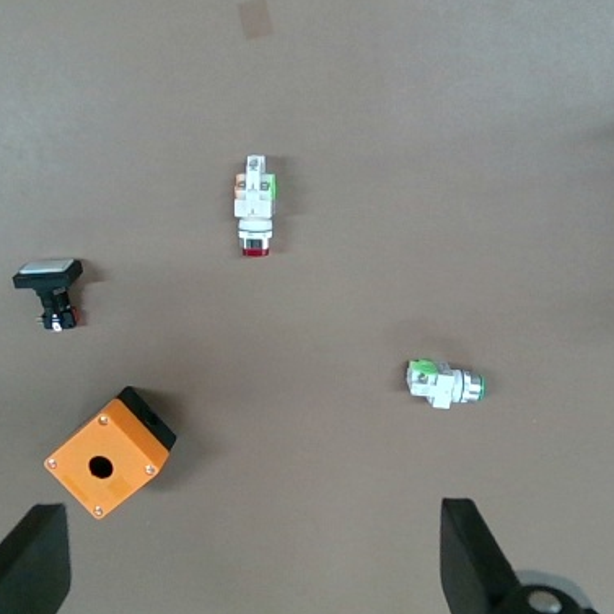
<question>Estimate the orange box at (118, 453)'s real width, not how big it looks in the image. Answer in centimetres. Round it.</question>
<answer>That'd be about 10 cm.</answer>
